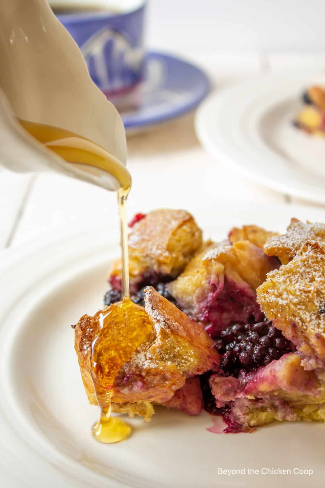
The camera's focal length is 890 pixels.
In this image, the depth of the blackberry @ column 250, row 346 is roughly 31.0 centimetres.
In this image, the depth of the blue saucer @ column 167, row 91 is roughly 59.2 centimetres.
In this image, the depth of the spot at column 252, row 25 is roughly 76.2 centimetres.
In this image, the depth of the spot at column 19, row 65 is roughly 26.4 centimetres.
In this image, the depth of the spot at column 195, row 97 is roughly 57.3 centimetres.
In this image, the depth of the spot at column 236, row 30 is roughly 76.8 centimetres.
